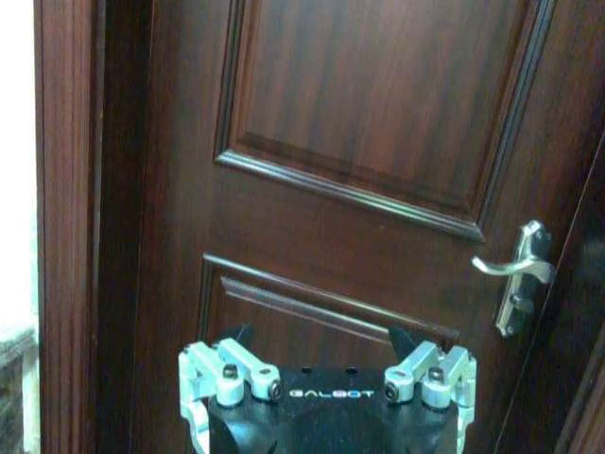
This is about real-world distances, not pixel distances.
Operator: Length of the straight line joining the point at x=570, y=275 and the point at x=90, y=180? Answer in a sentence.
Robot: It's about 675 millimeters.
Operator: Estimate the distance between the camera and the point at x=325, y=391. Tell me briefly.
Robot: Close to 132 millimeters.
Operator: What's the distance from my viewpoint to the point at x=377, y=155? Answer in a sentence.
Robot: It's roughly 471 millimeters from the lens.
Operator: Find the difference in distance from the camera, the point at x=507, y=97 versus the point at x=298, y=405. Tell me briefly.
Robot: 317 millimeters, approximately.
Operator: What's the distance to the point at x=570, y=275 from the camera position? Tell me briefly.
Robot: Roughly 448 millimeters from the viewpoint.
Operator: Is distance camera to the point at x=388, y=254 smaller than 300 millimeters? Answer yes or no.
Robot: no
